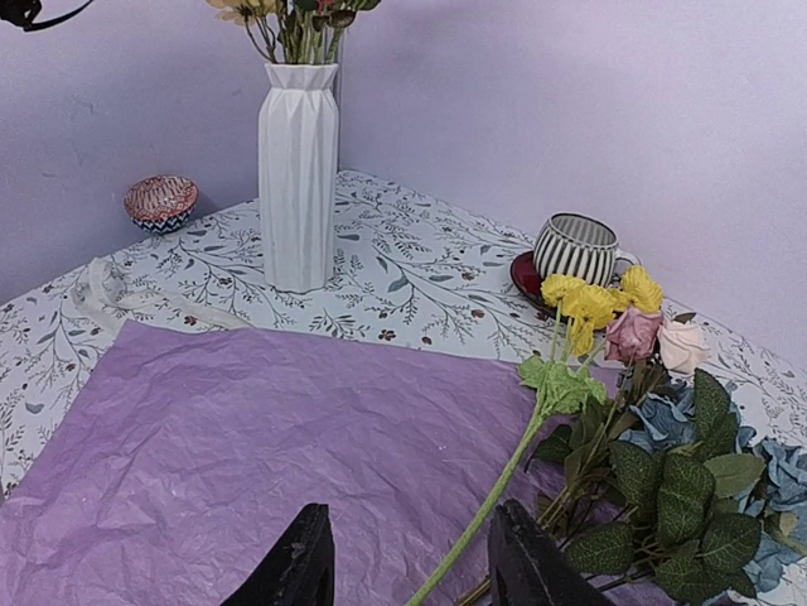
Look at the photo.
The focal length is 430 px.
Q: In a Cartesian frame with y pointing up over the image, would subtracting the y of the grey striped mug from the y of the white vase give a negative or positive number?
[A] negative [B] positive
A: [B] positive
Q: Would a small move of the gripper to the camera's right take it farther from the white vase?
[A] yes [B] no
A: [A] yes
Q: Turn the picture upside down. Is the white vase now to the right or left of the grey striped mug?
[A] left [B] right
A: [B] right
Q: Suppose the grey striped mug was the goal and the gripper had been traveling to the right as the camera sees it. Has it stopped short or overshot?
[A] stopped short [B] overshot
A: [A] stopped short
